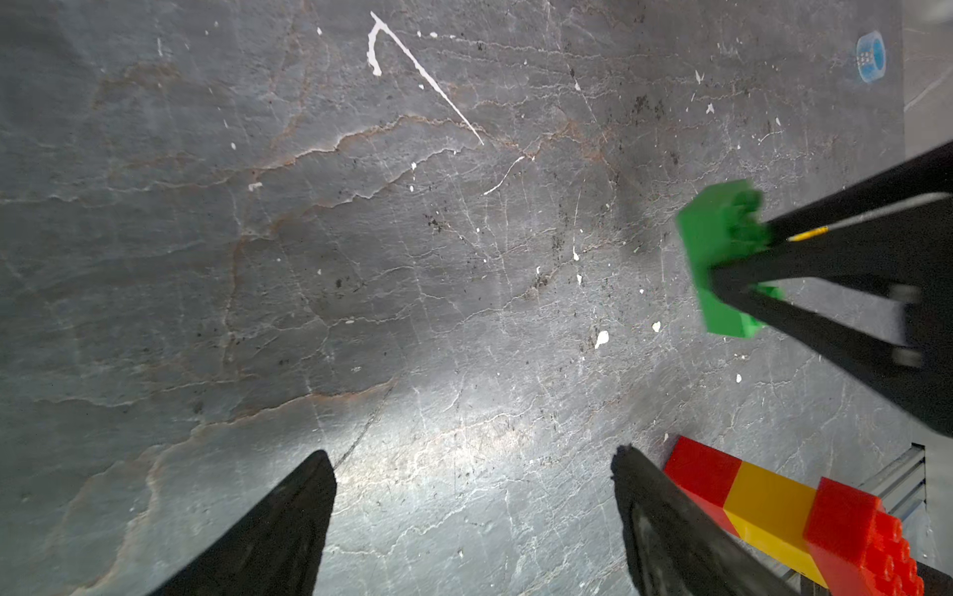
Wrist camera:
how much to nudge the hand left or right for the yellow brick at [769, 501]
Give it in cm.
right by 16.0
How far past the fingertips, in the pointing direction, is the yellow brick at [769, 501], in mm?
49
